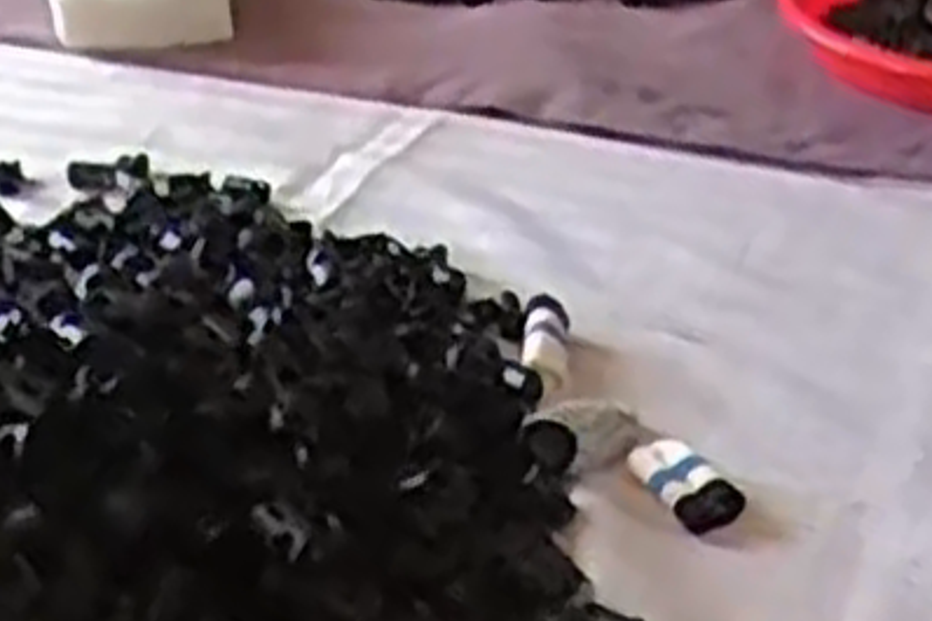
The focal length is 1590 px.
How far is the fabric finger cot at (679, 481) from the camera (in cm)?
51.8
